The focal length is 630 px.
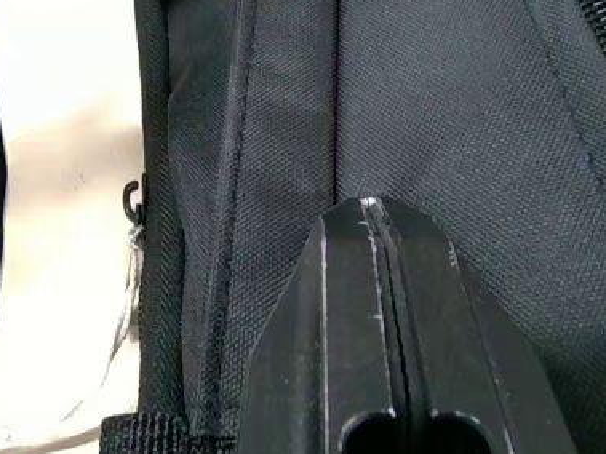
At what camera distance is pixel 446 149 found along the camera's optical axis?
107 millimetres

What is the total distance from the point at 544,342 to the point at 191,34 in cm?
9.8

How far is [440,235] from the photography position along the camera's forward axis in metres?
0.078

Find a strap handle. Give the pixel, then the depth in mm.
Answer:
(259, 40), 121 mm

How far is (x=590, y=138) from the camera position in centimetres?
9.9

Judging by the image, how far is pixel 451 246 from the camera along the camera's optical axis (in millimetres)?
77

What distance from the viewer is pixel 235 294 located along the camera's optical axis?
0.095 meters

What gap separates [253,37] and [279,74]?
1.0 cm

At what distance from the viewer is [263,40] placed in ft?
0.398

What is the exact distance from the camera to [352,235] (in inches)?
3.10

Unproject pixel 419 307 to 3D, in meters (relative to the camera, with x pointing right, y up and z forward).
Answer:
(0.013, -0.009, 0.069)

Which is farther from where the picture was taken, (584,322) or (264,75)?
(264,75)

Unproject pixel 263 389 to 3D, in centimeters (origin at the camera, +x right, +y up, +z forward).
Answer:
(-0.4, -1.6, 6.4)

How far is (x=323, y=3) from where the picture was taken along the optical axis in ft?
0.415

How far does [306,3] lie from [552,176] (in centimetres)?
6.1

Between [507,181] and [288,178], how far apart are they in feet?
0.122

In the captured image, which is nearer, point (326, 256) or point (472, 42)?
point (326, 256)
